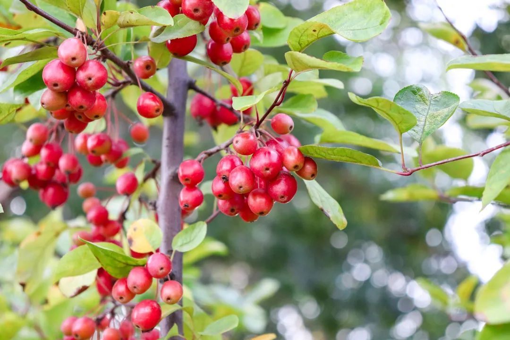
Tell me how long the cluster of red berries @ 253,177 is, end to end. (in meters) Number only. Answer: 0.063
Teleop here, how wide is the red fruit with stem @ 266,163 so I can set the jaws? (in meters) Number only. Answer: 0.015
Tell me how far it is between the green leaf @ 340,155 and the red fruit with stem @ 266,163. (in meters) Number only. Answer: 0.034
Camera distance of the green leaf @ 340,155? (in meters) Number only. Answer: 0.333
